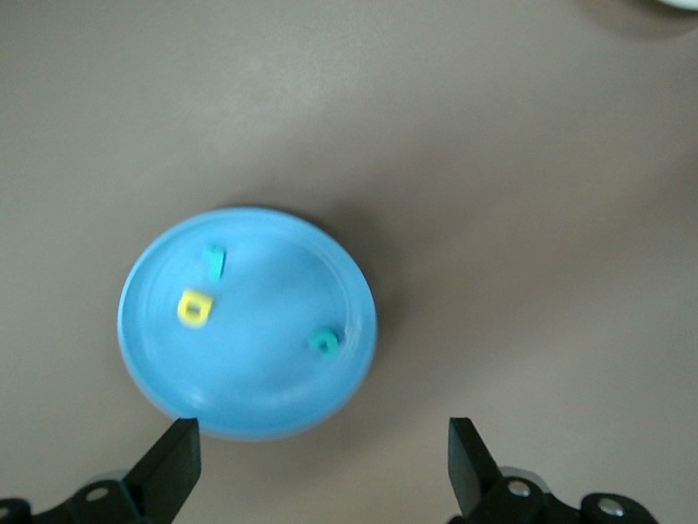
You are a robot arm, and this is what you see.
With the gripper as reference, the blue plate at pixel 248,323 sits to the left.
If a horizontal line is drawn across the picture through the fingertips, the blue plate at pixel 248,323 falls above it.
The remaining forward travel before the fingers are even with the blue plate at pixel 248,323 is 18.3 centimeters.
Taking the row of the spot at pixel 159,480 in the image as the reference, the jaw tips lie above it.
